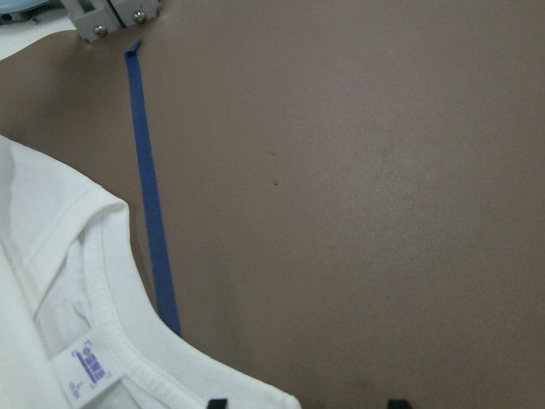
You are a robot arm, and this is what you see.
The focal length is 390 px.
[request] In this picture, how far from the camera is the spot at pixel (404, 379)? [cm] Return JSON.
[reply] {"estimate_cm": 16.5}
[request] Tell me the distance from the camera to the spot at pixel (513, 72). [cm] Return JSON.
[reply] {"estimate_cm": 23.3}
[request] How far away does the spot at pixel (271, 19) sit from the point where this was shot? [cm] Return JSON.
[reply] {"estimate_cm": 29.9}
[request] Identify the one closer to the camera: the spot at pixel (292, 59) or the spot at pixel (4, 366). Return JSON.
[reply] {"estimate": "spot at pixel (4, 366)"}
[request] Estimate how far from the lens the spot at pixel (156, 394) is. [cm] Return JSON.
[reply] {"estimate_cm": 18.1}
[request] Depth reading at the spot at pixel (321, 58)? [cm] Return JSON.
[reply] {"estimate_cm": 26.8}
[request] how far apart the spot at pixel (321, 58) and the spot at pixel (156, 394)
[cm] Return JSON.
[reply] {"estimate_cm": 22.3}
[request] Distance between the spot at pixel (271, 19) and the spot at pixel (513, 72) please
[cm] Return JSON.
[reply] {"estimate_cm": 17.1}
